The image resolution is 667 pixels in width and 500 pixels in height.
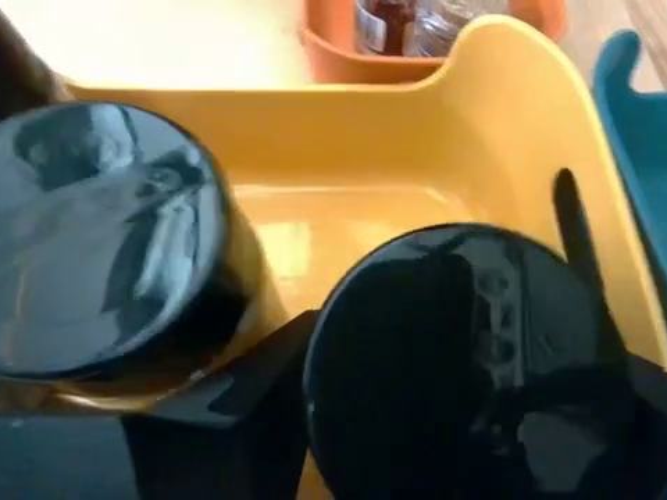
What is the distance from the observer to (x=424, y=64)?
6.13 inches

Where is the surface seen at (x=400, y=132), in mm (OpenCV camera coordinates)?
(27, -46, 176)

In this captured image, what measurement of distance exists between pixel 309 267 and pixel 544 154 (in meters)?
0.097

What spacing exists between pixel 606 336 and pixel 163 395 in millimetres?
71

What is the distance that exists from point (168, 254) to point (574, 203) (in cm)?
11.2

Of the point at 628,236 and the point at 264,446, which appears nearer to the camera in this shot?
the point at 264,446

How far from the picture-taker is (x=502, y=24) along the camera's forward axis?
0.135m

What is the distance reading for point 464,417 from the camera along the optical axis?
0.062 m

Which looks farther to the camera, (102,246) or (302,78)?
(302,78)

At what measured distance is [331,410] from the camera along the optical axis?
6.6cm

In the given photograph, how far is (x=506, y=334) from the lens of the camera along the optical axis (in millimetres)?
64

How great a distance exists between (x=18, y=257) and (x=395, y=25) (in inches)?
7.42

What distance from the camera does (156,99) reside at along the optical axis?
163 millimetres

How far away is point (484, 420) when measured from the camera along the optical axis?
62mm

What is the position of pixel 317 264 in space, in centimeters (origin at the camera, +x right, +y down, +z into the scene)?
(-0.6, 0.6, 18.4)

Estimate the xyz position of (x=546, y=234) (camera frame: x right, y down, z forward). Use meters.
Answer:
(0.069, -0.005, 0.139)

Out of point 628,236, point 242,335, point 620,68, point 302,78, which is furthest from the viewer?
point 302,78

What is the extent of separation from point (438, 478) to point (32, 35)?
0.287 meters

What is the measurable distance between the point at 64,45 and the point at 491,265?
0.856 ft

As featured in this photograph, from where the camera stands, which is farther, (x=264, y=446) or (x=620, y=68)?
(x=620, y=68)

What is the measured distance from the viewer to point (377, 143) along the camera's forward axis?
181mm

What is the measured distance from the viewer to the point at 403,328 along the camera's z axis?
0.218 feet

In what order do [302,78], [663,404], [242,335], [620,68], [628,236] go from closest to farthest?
1. [663,404]
2. [242,335]
3. [628,236]
4. [620,68]
5. [302,78]
